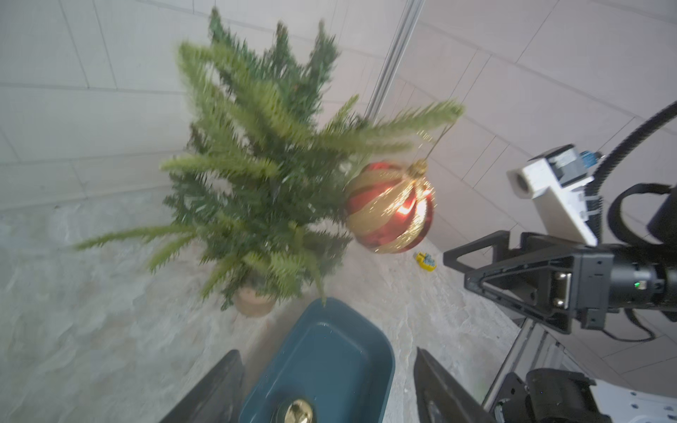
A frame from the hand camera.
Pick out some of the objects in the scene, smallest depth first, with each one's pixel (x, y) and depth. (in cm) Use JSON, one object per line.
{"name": "red and gold ornament", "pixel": [389, 206], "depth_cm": 17.8}
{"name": "small artificial christmas tree", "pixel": [264, 163], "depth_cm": 19.1}
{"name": "blue tray", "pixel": [333, 358], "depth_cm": 40.7}
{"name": "small yellow toy", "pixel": [425, 260], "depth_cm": 63.4}

